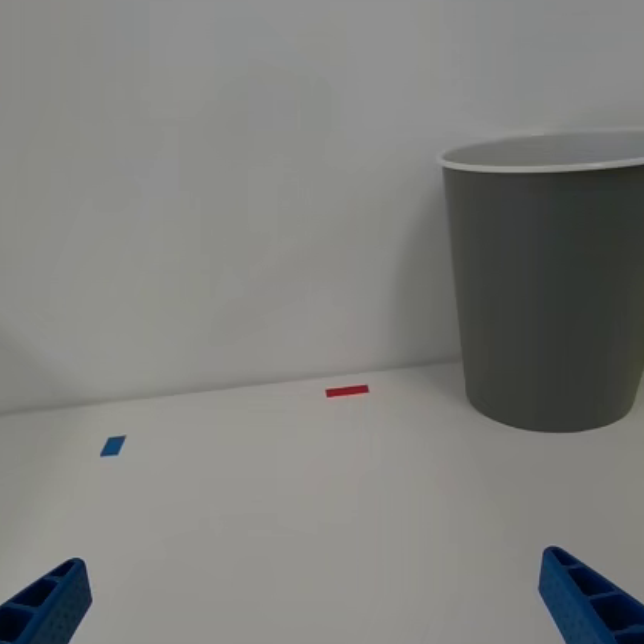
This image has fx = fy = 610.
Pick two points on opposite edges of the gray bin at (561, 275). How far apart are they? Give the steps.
Real size ≈ 28.4 cm
Edges: (565, 132), (583, 429)
Apparent size = √((583 - 565)² + (429 - 132)²) = 298 px
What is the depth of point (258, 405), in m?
0.655
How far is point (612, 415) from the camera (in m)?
0.540
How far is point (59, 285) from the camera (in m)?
0.633
